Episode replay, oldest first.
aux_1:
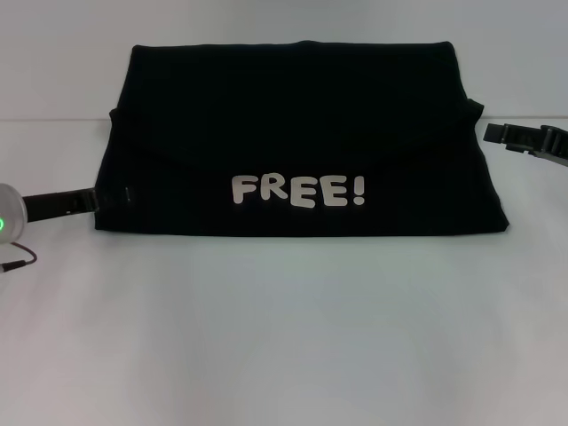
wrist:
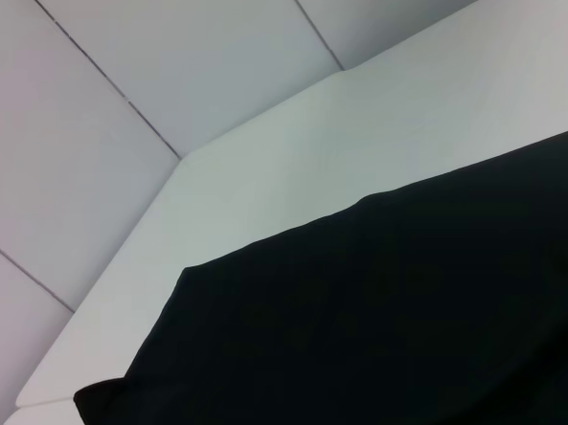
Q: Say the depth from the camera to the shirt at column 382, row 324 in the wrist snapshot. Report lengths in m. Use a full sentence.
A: Seen from the camera, the shirt at column 382, row 324 in the wrist snapshot lies at a depth of 0.444 meters.
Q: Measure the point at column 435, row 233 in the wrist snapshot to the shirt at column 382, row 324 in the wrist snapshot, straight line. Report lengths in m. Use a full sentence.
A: The direct distance between the point at column 435, row 233 in the wrist snapshot and the shirt at column 382, row 324 in the wrist snapshot works out to 0.094 meters.
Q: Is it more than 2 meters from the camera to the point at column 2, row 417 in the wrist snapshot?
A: no
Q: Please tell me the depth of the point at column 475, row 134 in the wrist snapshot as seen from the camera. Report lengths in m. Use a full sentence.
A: The distance from the camera to the point at column 475, row 134 in the wrist snapshot comes out to 0.566 meters.
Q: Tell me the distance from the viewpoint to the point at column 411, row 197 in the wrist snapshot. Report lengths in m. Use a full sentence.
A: The camera sees the point at column 411, row 197 in the wrist snapshot at a depth of 0.546 meters.
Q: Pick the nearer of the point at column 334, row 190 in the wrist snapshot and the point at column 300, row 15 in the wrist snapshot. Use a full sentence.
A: Of the point at column 334, row 190 in the wrist snapshot and the point at column 300, row 15 in the wrist snapshot, the lower depth value goes to the point at column 334, row 190 in the wrist snapshot.
